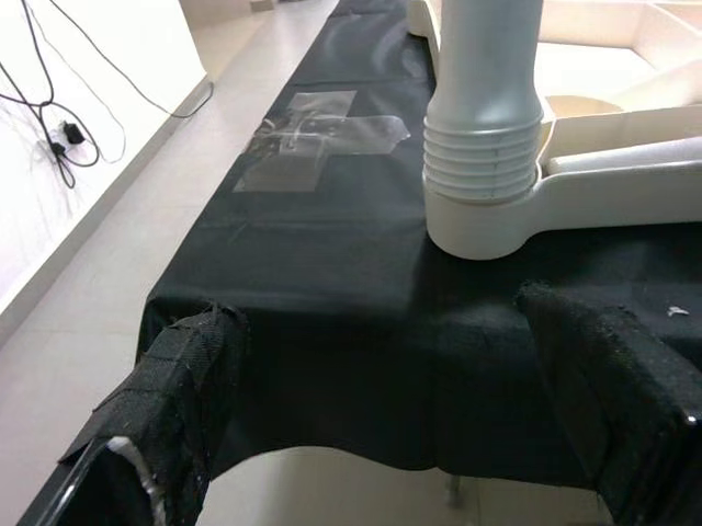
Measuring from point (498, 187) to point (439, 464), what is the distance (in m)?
0.159

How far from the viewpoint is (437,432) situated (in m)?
0.237

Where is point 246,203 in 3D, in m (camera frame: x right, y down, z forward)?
(-0.070, -0.038, 0.290)

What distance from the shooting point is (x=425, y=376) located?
0.216 meters

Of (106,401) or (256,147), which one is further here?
(256,147)

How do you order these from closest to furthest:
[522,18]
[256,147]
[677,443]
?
[677,443] → [522,18] → [256,147]

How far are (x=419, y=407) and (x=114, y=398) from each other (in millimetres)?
186

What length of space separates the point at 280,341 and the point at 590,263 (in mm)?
159

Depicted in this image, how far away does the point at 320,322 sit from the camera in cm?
22.2

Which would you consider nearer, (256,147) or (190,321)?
(190,321)

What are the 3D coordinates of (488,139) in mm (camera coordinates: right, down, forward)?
(56, -50, 183)

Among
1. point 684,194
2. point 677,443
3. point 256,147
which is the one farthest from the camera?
point 256,147

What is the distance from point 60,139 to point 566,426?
161.4 cm

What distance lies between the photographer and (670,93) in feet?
0.889

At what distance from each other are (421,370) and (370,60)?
1.126 ft

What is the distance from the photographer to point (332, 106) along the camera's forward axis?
0.378 metres

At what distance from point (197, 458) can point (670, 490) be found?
7.1 cm

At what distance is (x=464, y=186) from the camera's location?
199 millimetres

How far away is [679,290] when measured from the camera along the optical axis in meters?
0.196

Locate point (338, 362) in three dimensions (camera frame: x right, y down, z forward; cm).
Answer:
(-0.8, 5.2, 22.9)

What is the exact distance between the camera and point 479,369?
0.206 meters

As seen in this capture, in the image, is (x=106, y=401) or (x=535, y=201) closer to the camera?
(x=106, y=401)

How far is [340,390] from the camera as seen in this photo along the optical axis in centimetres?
24.0
